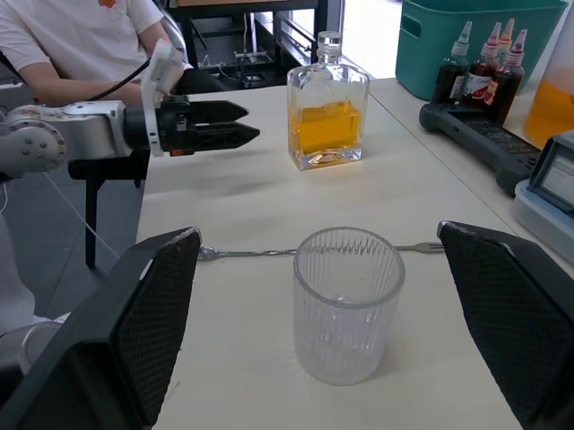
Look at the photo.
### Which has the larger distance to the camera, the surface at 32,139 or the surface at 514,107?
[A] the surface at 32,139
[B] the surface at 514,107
B

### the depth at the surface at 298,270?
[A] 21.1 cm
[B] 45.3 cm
A

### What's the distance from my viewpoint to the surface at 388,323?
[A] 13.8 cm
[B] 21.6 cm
B

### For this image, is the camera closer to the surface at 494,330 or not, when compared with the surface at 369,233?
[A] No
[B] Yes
B

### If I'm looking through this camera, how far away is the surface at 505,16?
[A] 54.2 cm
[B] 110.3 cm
A

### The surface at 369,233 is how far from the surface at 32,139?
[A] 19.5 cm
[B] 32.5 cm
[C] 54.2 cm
B

